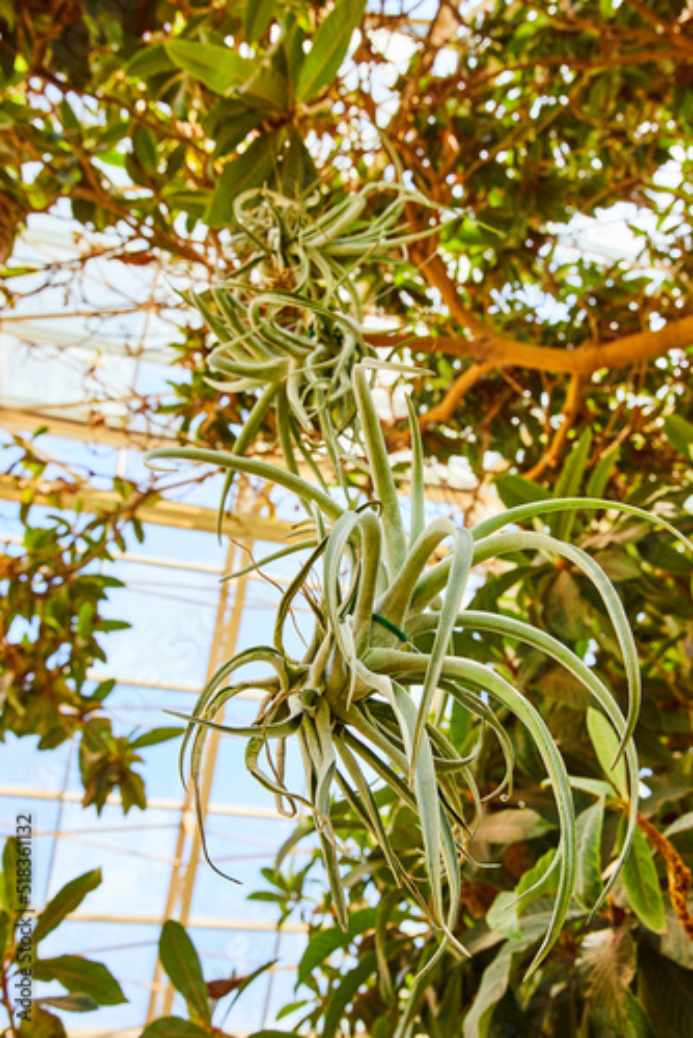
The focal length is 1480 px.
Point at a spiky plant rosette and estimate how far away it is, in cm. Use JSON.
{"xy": [299, 312], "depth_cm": 145.6}
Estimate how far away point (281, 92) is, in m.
1.520
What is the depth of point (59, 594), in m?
2.151
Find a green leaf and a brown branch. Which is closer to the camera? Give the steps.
Green leaf: pixel (644, 883), depth ≈ 142.2 cm
Brown branch: pixel (561, 430), depth ≈ 219.0 cm
Depths: 142.2 < 219.0
Closer to the camera: green leaf
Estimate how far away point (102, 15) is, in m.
1.821
